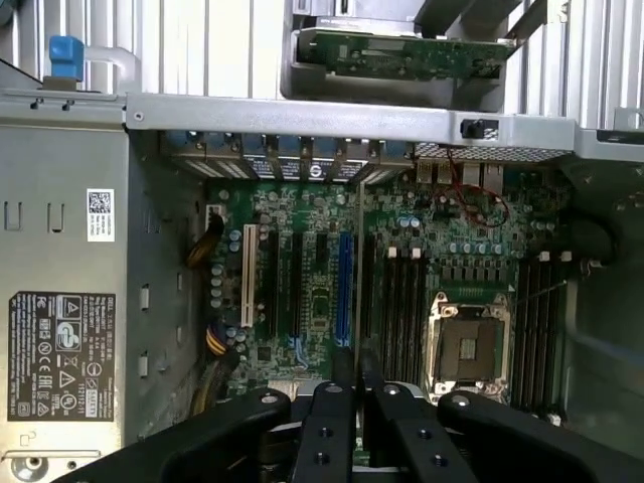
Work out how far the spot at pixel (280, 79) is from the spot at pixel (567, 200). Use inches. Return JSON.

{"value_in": 11.1}

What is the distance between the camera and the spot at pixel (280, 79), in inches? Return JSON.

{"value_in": 14.1}

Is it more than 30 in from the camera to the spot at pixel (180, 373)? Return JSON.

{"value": false}

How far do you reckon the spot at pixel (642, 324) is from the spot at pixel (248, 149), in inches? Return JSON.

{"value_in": 12.1}

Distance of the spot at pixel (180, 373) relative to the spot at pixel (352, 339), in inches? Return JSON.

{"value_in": 5.7}

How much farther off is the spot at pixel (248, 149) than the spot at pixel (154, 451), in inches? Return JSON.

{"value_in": 5.9}

